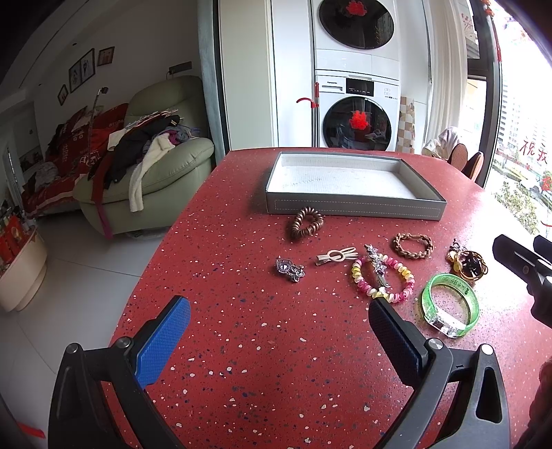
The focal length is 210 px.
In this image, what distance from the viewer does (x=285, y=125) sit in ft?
4.399

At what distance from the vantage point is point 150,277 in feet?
0.731

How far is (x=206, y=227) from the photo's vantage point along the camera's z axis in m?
0.302

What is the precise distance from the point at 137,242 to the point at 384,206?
139.3 cm

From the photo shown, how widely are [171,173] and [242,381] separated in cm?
98.7

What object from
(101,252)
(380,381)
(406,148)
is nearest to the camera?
(380,381)

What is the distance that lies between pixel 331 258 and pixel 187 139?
116.3 cm

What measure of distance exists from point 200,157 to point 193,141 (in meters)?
0.175

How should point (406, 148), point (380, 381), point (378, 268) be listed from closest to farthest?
1. point (380, 381)
2. point (378, 268)
3. point (406, 148)

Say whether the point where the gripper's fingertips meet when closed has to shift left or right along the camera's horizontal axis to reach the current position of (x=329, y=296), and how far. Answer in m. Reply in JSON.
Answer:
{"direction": "right", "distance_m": 0.049}

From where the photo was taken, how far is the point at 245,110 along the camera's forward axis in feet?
3.340

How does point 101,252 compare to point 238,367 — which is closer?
point 238,367

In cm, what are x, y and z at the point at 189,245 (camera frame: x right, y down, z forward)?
(-11.9, 1.2, 27.0)

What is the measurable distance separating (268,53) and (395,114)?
0.930 meters

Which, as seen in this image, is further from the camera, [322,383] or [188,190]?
[188,190]

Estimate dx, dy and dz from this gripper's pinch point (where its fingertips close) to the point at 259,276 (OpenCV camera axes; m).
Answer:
(-0.019, 0.008, 0.090)

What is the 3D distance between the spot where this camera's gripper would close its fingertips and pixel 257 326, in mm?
65

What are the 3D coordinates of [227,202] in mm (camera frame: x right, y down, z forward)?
(-88, -57, 355)

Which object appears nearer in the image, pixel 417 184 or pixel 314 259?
pixel 314 259

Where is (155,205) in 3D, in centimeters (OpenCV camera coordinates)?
(-64.9, -16.3, 98.3)

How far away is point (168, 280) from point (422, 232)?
34.6 cm

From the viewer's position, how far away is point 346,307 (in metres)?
0.182

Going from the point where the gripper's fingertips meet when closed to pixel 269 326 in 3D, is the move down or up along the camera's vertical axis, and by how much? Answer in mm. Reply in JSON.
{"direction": "down", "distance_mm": 43}

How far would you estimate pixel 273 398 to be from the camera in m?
0.122

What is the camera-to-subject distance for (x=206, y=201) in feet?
1.200

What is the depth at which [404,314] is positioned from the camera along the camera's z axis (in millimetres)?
167

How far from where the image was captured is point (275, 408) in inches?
4.56
